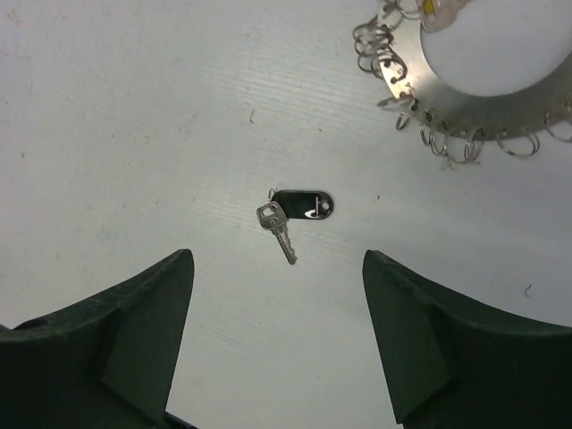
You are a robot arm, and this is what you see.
the black-tagged key span across ... 21 millimeters
real length of the black-tagged key ... 41 millimeters
the black-tagged key camera depth ... 267 millimeters
